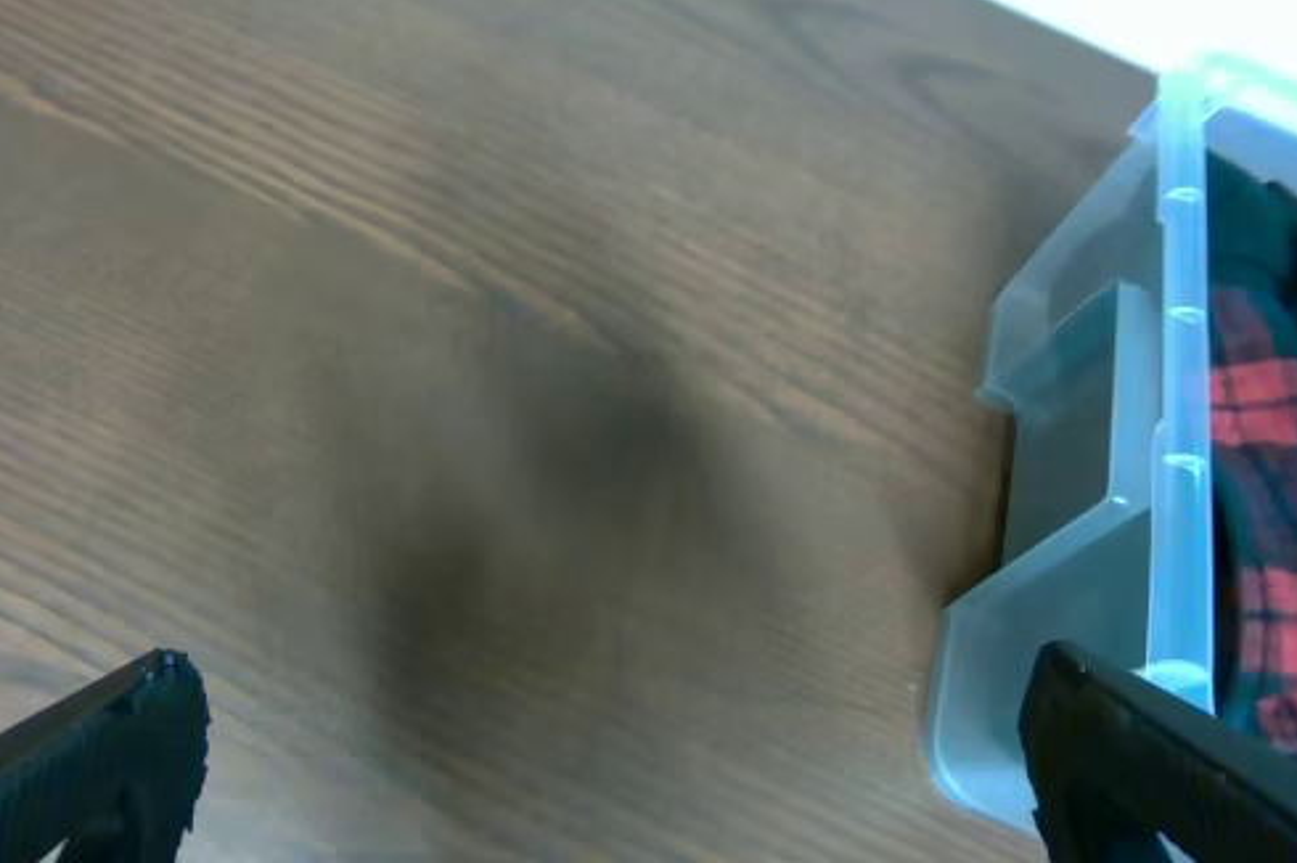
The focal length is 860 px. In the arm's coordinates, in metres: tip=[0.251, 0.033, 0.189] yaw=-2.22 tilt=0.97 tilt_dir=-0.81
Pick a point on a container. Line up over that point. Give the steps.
Container: pixel (1099, 583)
Going straight down, the gripper lands at: (439, 792)
Gap right in the image ≈ 0.177 m
Gap up in the image ≈ 0.053 m
Image right, in the arm's axes = (cos(yaw), sin(yaw)) = (cos(-2.22), sin(-2.22)) = (-0.605, -0.797)
Image up, in the arm's axes = (-sin(yaw), cos(yaw)) = (0.797, -0.605)
Move = gap right * image right + gap up * image up = 0.177 * (-0.605, -0.797) + 0.053 * (0.797, -0.605) = (-0.065, -0.173) m
Goal = tip + move = (0.251, 0.033) + (-0.065, -0.173) = (0.186, -0.140) m
Distance to move = sqrt((-0.065)^2 + (-0.173)^2) = 0.185 m
Lined up before the move (within 0.02 m)? 0.185 >= 0.02, so no
